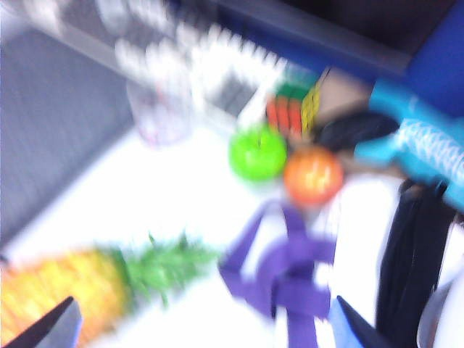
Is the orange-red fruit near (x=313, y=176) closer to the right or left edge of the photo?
right
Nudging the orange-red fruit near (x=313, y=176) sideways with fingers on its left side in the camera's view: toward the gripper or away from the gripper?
away from the gripper
